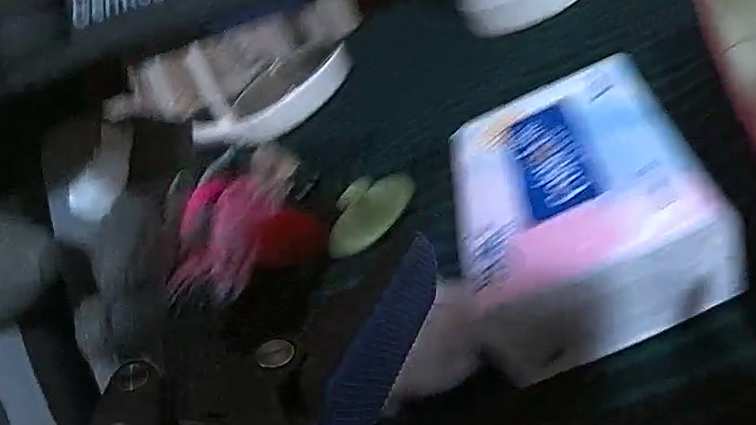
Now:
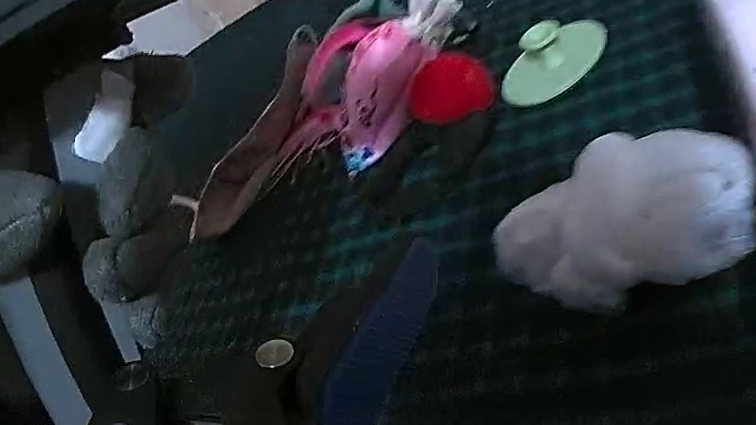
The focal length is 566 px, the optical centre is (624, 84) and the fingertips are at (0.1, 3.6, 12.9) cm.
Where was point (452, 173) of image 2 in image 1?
[288, 311]
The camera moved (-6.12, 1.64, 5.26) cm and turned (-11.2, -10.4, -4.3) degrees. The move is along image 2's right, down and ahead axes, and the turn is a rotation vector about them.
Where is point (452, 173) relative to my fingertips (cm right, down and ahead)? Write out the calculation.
Same point in image 1: (288, 311)
Lens distortion: too large to triangulate
Depth ≈ 25.7 cm
Right of the camera ≈ -8.1 cm
Down from the camera ≈ 4.2 cm
From the fingertips = (right, down, depth) − fingertips = (-8.1, 4.2, 25.7) − (0.1, 3.6, 12.9) = (-8.2, 0.6, 12.8) cm
Between the fingers? no
